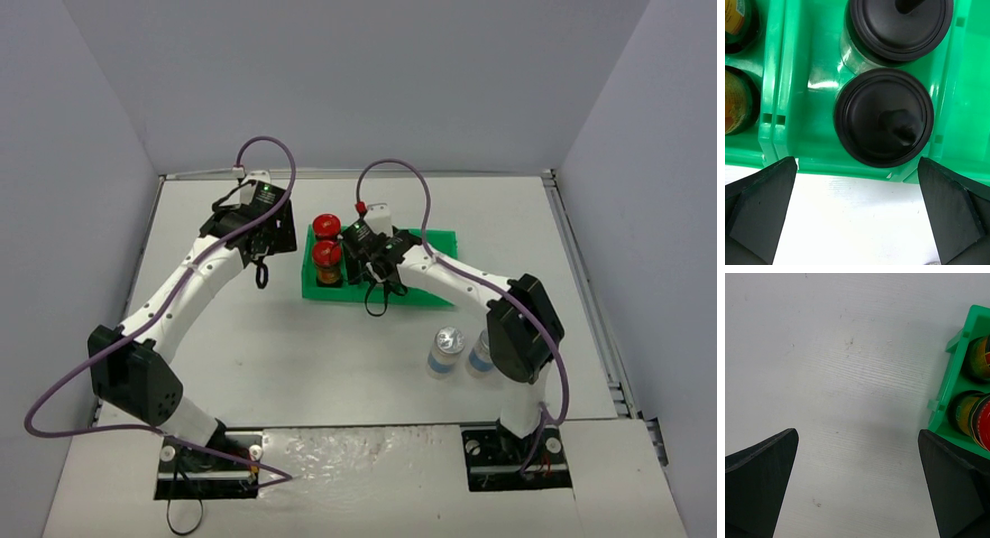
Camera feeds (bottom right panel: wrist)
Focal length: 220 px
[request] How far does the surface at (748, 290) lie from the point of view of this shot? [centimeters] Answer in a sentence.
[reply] The surface at (748, 290) lies at roughly 36.4 centimeters from the camera.
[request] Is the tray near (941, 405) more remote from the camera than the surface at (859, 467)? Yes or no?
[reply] no
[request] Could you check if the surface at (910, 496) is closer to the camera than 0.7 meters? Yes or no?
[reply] yes
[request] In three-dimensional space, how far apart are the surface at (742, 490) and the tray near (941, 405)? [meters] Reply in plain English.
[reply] Straight-line distance, the surface at (742, 490) to the tray near (941, 405): 0.223 meters.
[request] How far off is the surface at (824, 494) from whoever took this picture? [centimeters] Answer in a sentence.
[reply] Along the camera's viewing axis, the surface at (824, 494) is 36.3 centimeters out.
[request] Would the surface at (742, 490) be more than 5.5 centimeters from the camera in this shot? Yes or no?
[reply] yes
